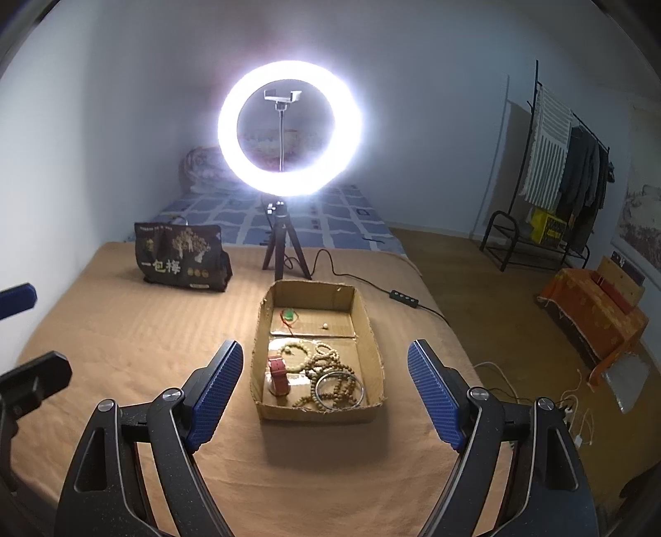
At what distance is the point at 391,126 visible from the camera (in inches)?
58.61

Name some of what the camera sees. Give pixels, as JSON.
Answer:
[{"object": "cardboard box", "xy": [374, 331]}]

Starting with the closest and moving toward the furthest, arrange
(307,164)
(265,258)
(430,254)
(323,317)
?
(307,164)
(323,317)
(265,258)
(430,254)

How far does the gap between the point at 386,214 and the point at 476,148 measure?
3.099ft

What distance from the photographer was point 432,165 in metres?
1.660

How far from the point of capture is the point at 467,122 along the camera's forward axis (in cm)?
144.3

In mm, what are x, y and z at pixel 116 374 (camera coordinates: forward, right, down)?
(297, -353, 169)

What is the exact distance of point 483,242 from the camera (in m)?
1.764

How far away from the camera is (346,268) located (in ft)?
2.206

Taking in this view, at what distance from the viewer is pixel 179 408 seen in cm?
6.4

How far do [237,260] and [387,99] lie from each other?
1.502 m

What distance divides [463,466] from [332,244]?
77.4cm

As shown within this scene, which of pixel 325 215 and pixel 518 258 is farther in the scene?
pixel 518 258

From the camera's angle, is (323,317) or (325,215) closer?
(323,317)

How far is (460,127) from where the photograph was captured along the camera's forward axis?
4.844 ft

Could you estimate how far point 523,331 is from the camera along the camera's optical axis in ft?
3.283

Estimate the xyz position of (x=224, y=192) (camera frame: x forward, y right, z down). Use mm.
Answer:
(1166, -509, -415)

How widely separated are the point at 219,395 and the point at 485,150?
88.20 inches
